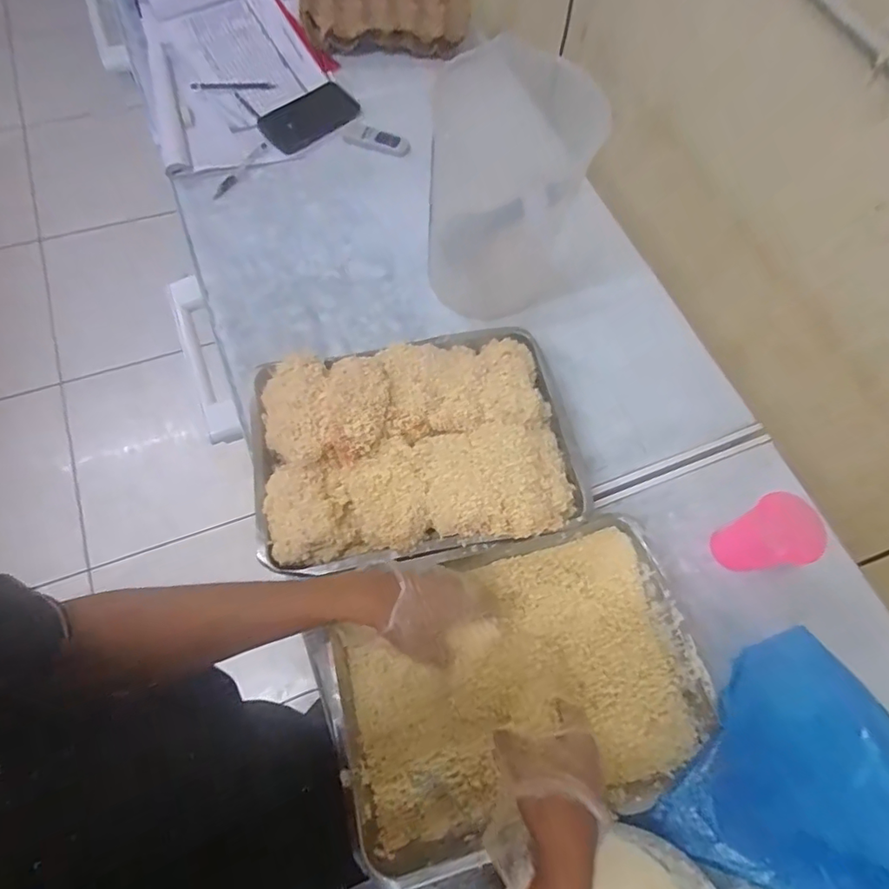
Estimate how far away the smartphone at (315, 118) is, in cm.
91.2
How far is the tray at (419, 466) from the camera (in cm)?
63.8
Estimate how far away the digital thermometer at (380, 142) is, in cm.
89.6
